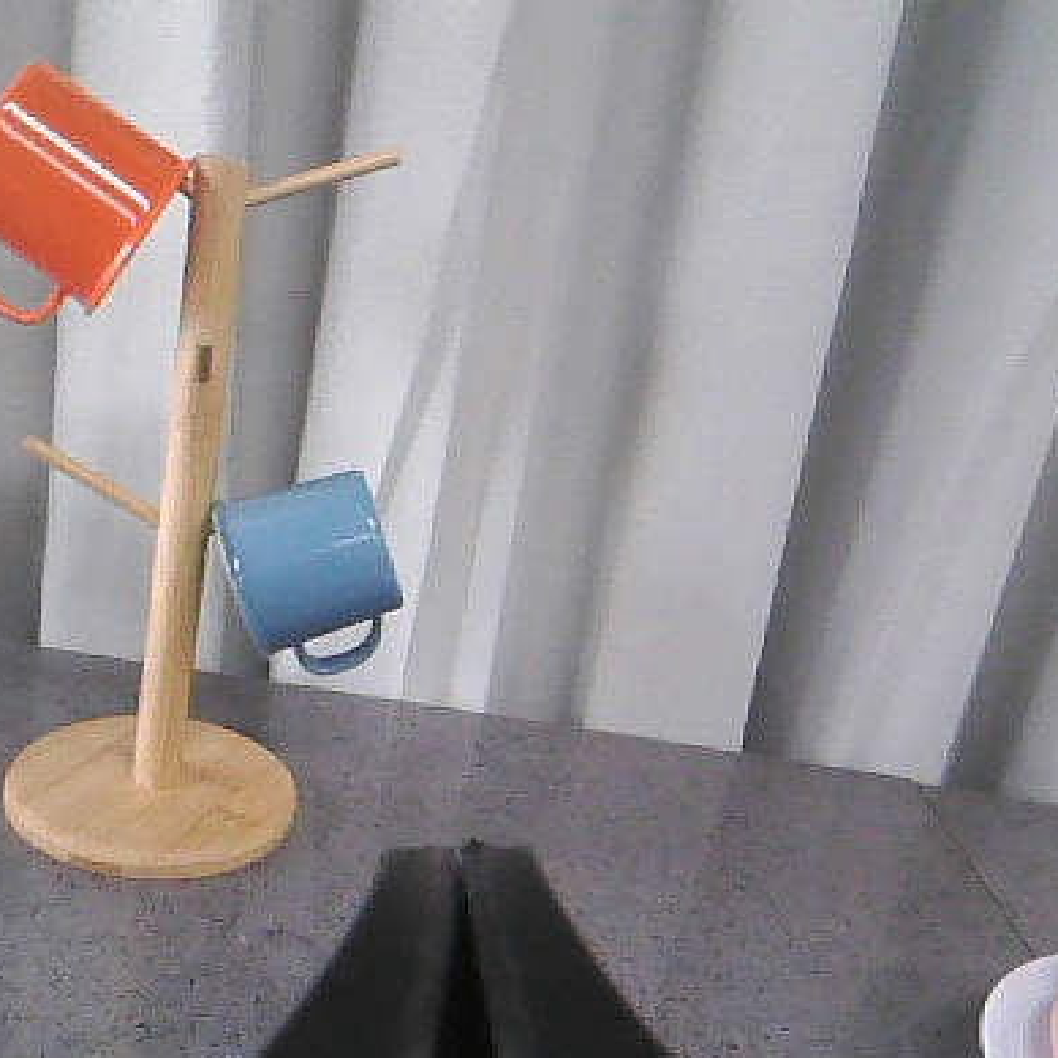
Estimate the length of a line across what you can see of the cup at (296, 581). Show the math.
Real span ≈ 6.6 cm
Edge pixels: (237, 600), (388, 554)
Span in pixels = √((388 - 237)² + (600 - 554)²) = 158 px
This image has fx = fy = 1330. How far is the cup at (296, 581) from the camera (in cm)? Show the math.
Depth = focal length × real span / span in pixels = 1330 × 6.6 / 158 = 55.6 cm
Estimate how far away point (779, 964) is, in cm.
58.9
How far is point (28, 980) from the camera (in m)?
0.493
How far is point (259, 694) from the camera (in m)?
0.741
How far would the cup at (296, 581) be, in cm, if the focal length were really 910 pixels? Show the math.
Depth = focal length × real span / span in pixels = 910 × 6.6 / 158 = 38.0 cm
